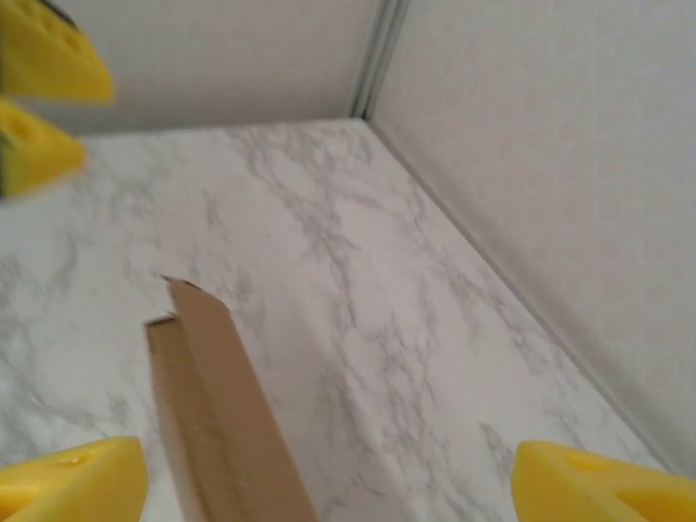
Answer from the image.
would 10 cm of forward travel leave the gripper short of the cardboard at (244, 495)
no
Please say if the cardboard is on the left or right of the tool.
left
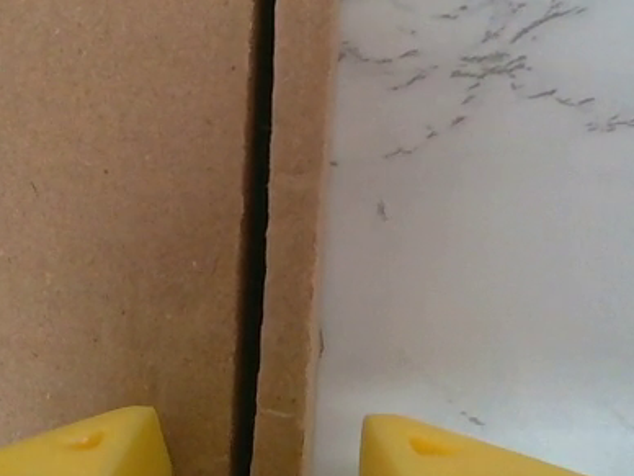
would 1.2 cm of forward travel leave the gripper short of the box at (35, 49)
yes
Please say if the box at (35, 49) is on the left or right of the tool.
left
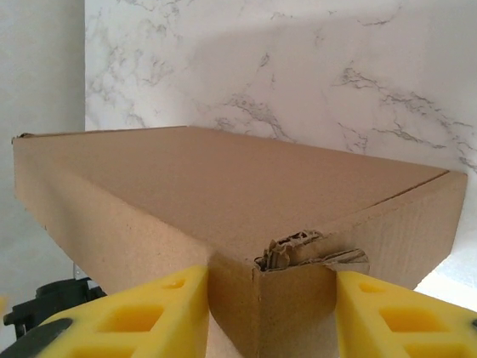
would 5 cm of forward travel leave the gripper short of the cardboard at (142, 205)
no
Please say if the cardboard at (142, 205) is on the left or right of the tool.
left
